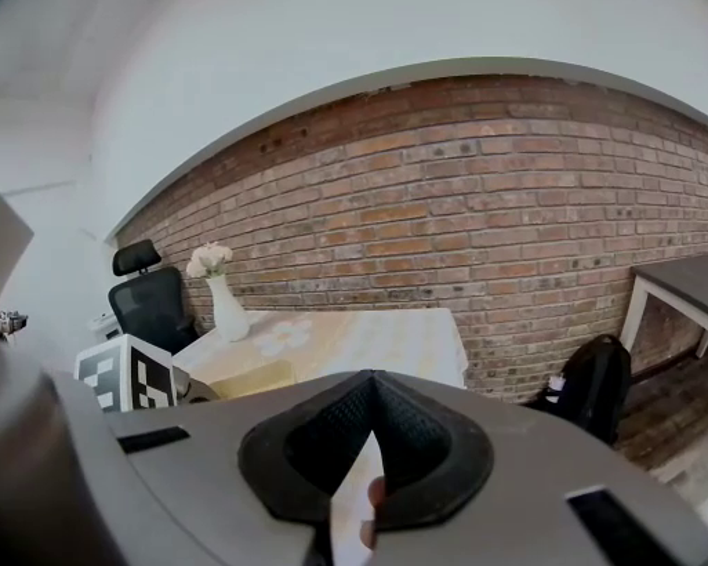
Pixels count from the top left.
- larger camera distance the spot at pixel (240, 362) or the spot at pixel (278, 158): the spot at pixel (278, 158)
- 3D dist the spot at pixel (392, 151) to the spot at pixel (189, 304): 1.508 m
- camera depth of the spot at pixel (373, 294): 0.796 m
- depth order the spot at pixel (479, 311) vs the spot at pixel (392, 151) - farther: the spot at pixel (479, 311)
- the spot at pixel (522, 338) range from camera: 0.668 m
